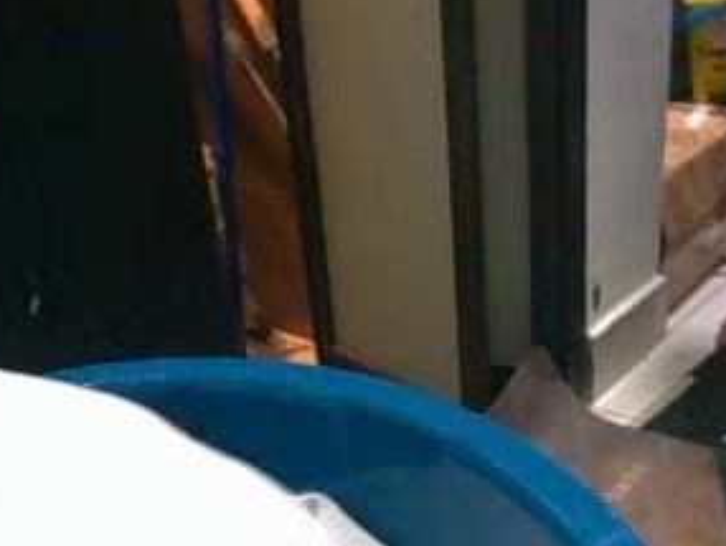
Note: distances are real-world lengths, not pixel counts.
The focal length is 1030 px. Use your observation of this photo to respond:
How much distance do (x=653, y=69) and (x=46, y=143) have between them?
97.1cm

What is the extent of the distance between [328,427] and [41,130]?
0.582ft

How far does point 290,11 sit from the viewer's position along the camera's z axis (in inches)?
45.92

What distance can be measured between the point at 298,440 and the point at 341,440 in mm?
17

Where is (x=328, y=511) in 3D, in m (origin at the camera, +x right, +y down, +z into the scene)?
(-0.010, 0.071, 0.304)

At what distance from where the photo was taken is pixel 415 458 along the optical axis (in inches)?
11.20

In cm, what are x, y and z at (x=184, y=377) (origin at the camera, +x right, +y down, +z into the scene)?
(-5.7, 3.3, 32.3)

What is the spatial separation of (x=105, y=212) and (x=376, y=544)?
20.0 cm

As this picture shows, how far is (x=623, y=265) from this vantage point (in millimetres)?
1263

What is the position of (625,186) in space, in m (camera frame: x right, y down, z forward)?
(0.308, -0.100, 1.233)

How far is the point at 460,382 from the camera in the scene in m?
1.136

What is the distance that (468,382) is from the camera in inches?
44.66

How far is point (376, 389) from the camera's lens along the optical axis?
11.84 inches

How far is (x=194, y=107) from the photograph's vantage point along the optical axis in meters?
0.458

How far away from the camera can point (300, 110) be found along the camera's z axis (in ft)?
3.968

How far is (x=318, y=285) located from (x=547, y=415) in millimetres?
326

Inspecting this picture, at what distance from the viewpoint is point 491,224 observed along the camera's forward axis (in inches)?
43.87
